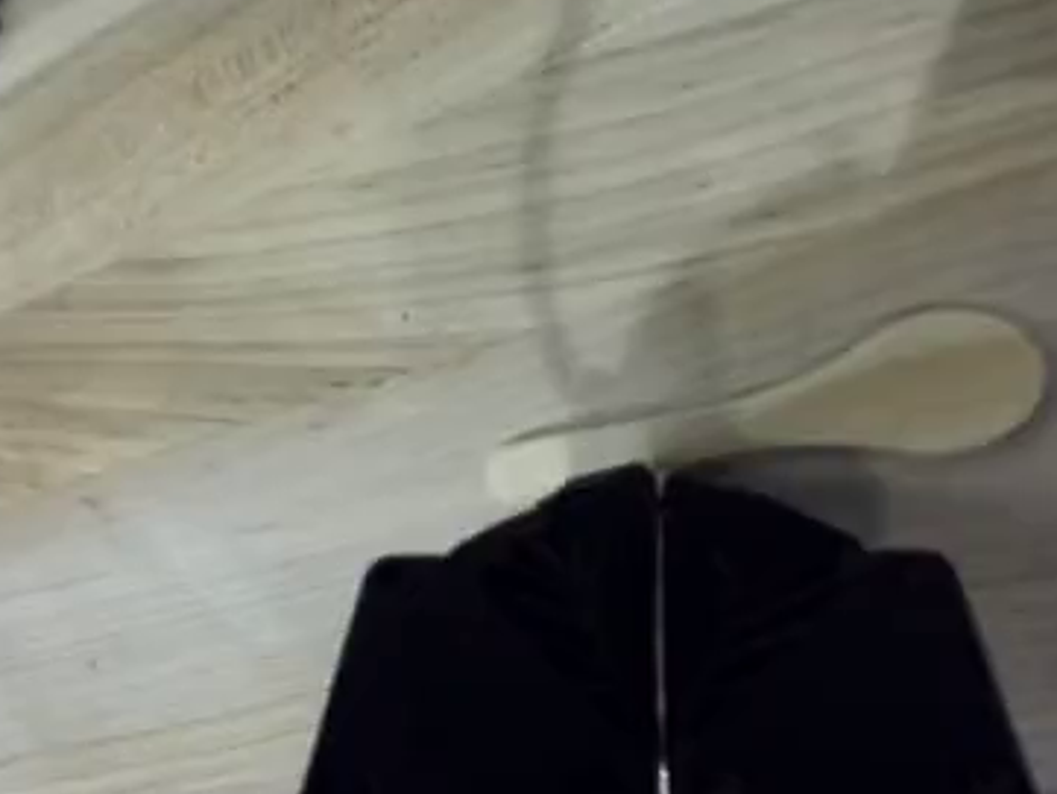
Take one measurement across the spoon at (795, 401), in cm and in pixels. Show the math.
Real size ≈ 10.9 cm
Edges: (499, 444), (1047, 366)
Size in the image = √((1047 - 499)² + (444 - 366)²) = 554 px
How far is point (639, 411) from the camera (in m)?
0.21
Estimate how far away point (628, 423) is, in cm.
21.3
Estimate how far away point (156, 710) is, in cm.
28.9
